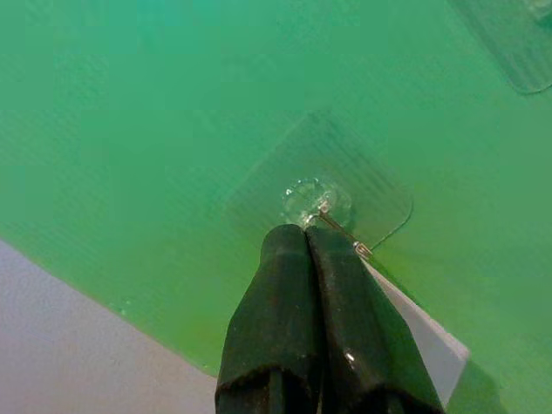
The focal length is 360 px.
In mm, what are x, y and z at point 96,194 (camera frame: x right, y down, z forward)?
(-60, -4, 120)

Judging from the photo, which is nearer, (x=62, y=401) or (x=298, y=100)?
(x=298, y=100)

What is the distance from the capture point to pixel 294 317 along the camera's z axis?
0.061 m

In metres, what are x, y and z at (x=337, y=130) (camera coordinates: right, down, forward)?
(0.020, -0.025, 0.114)

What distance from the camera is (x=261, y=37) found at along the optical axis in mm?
106

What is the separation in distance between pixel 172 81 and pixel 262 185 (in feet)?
0.139

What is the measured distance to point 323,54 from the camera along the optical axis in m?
0.108

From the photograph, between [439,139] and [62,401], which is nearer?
[439,139]

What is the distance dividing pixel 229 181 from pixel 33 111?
6.4 centimetres

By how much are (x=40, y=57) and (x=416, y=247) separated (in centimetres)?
13.4

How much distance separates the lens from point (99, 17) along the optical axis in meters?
0.103

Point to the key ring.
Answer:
[363, 250]

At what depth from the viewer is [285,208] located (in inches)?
4.80

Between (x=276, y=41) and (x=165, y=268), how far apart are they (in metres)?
0.087

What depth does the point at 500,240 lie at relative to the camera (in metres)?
0.124

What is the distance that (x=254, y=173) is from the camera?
0.118 m

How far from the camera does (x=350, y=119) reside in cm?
11.4
